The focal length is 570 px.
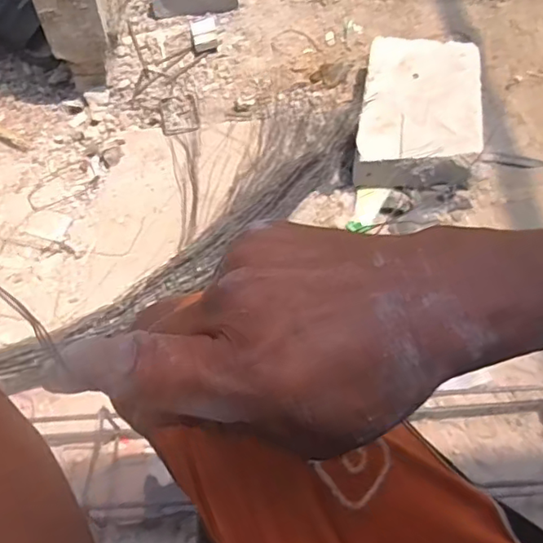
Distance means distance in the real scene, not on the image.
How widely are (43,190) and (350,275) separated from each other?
3.087 feet

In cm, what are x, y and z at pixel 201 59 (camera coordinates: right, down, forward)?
(-14.9, -45.3, 118.2)

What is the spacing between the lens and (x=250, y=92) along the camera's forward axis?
111.4 cm

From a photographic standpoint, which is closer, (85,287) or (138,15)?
(85,287)

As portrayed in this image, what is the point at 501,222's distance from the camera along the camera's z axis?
0.933 metres

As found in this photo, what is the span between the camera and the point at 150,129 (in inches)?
42.06

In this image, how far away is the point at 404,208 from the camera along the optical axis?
3.045ft

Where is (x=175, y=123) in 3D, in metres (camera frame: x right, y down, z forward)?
(-0.184, -0.285, 1.072)

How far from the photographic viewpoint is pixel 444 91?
96.3 cm

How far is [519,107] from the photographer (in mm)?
1019

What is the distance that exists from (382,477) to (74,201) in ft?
2.610

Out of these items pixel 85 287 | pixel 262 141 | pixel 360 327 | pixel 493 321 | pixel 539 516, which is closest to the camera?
pixel 360 327

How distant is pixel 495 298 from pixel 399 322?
0.043m

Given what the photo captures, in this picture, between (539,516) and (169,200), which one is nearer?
(539,516)

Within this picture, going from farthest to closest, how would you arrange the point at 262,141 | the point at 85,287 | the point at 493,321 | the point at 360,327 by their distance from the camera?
the point at 262,141 → the point at 85,287 → the point at 493,321 → the point at 360,327

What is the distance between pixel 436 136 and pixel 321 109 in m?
0.239

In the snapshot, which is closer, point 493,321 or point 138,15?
point 493,321

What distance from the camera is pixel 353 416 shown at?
7.68 inches

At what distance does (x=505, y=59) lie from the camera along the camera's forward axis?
1108 mm

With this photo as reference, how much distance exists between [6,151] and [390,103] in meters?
0.723

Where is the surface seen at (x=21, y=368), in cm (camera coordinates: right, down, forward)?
(-32.5, 12.3, 75.3)

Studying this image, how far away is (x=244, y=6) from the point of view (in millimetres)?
1248

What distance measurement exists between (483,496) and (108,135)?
900 mm
